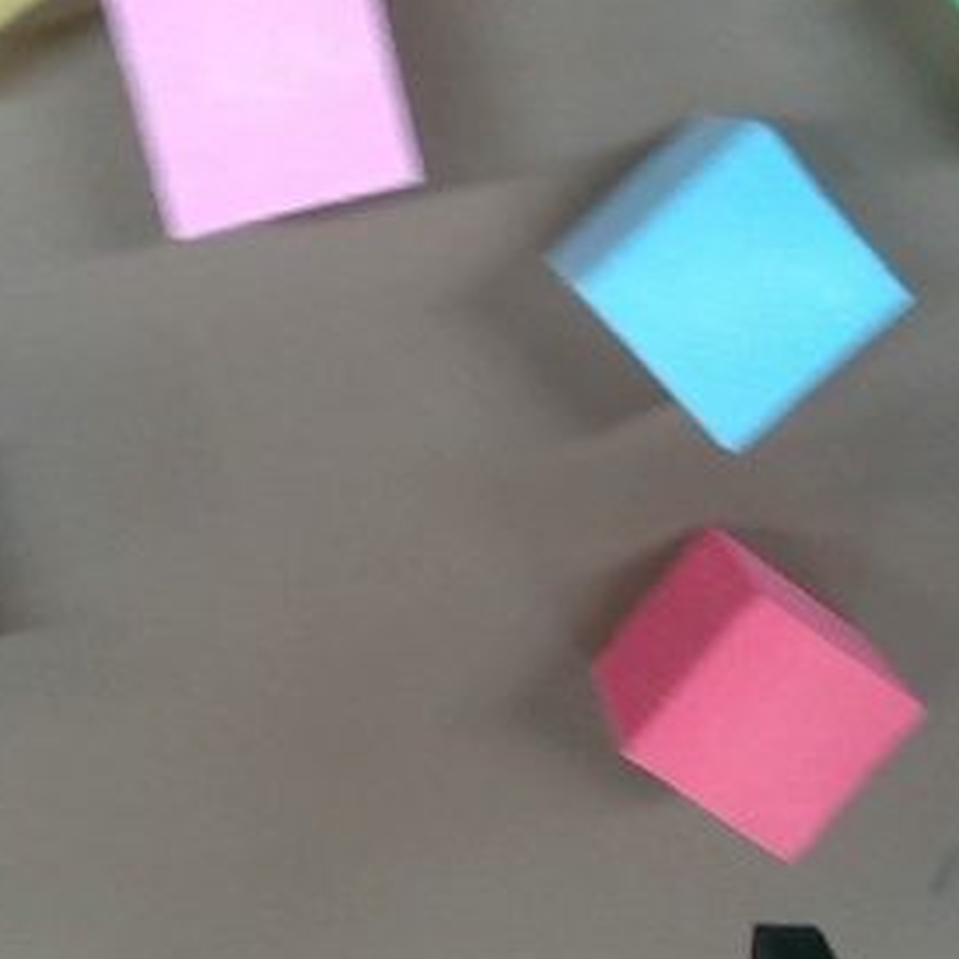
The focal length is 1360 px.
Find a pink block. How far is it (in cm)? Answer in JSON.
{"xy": [257, 43], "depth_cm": 31.8}
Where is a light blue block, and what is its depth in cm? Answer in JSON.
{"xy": [722, 264], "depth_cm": 33.5}
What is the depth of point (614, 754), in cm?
44.2
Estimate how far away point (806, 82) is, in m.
0.38
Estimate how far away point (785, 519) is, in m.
0.42
